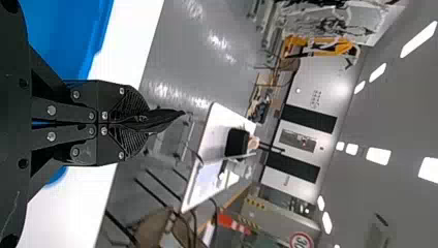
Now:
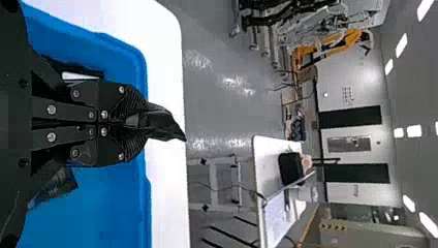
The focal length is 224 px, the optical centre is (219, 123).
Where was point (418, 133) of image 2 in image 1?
[354, 152]
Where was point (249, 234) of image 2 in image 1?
[178, 186]
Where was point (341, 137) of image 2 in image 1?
[294, 133]
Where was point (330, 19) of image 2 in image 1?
[331, 20]
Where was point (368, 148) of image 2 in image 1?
[311, 149]
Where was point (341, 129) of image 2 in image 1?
[297, 126]
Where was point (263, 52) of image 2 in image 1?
[259, 25]
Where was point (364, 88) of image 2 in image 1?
[331, 97]
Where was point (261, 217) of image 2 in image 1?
[193, 176]
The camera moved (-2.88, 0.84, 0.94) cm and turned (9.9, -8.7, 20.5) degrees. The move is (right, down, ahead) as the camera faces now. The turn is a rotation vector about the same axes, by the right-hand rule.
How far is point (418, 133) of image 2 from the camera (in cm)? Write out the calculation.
Match in image 1: (354, 152)
Lens distortion: small
Corrected for the turn = (354, 152) rotated by (-9.9, 8.7, -20.5) degrees = (418, 134)
Shift in y = 134 - 133 = 1 px, too small to triangulate
Estimated depth ≈ 548.9 cm
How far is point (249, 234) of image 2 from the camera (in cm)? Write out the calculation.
Match in image 1: (178, 186)
Lens distortion: small
Corrected for the turn = (178, 186) rotated by (-9.9, 8.7, -20.5) degrees = (243, 234)
Shift in x = 243 - 249 = -6 px, too small to triangulate
Estimated depth ≈ 258.1 cm
